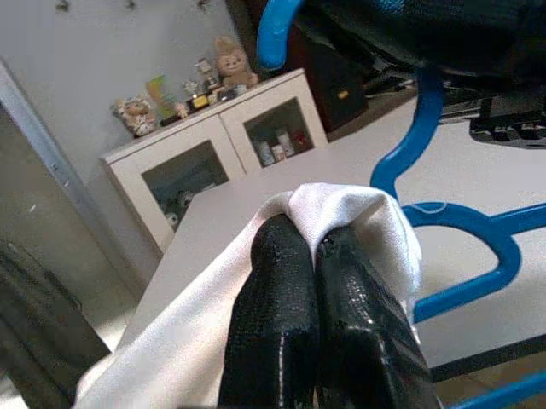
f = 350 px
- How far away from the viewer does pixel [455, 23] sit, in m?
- 0.088 m
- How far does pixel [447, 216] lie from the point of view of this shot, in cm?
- 10.3 cm
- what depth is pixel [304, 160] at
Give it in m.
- 0.867 m
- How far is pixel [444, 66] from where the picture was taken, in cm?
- 9.7 cm
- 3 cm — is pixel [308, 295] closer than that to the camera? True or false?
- False
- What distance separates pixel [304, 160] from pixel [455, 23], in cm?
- 78.2 cm
